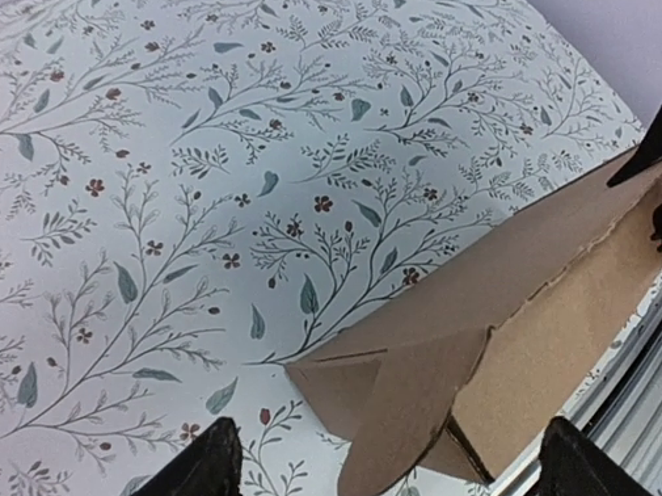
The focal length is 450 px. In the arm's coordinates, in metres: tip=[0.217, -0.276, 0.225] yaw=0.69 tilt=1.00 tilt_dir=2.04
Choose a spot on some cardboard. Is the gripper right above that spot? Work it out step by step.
Cardboard: pixel (451, 378)
Where the gripper would land: (376, 446)
Error right in the picture ≈ 0.012 m
Error up in the picture ≈ 0.016 m
Picture right, in the arm's axes = (cos(yaw), sin(yaw)) = (cos(0.69), sin(0.69)) = (0.771, 0.637)
Picture up, in the arm's axes = (-sin(yaw), cos(yaw)) = (-0.637, 0.771)
Move = error right × picture right + error up × picture up = 0.012 × (0.771, 0.637) + 0.016 × (-0.637, 0.771) = (-0.001, 0.020) m
Goal = tip + move = (0.217, -0.276) + (-0.001, 0.020) = (0.216, -0.256) m
Distance to move = √((-0.001)² + 0.020²) = 0.02002 m
Lined up (within 0.02 m)? 0.02002 ≥ 0.02, so no
